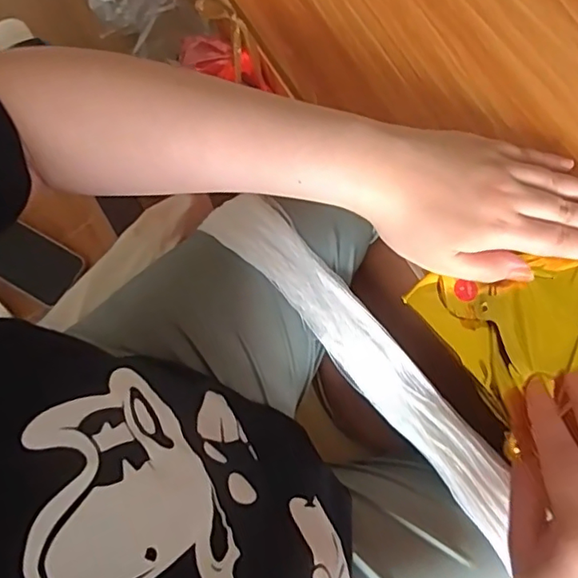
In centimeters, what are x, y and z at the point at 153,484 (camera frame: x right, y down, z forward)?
(-6.2, 9.1, 28.8)

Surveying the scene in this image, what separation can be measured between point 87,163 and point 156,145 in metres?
0.053

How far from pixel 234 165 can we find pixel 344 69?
4.49 inches

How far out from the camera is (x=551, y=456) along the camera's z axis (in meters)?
0.285

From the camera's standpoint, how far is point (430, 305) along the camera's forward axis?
0.348 meters

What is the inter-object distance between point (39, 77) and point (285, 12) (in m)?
0.164

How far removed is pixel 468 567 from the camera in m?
0.495

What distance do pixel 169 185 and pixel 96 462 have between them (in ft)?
0.568

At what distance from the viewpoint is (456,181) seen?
0.317m

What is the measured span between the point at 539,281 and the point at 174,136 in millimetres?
236

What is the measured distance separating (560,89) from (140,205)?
0.523 metres

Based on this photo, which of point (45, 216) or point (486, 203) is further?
point (45, 216)

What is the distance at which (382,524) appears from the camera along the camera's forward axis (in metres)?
0.526

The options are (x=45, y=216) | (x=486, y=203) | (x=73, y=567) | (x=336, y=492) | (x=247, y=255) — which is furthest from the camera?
(x=45, y=216)

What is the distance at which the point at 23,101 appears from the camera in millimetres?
342

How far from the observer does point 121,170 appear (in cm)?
35.9

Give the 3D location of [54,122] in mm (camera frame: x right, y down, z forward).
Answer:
(-134, -98, 341)

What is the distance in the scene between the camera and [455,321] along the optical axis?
0.345 m

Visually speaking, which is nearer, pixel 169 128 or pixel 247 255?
pixel 169 128

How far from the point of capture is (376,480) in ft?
1.915

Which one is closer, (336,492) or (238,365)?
(336,492)

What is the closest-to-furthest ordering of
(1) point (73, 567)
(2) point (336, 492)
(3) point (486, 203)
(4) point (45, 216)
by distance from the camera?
1. (1) point (73, 567)
2. (3) point (486, 203)
3. (2) point (336, 492)
4. (4) point (45, 216)

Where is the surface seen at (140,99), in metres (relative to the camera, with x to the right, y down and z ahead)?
(-0.083, -0.109, 0.328)
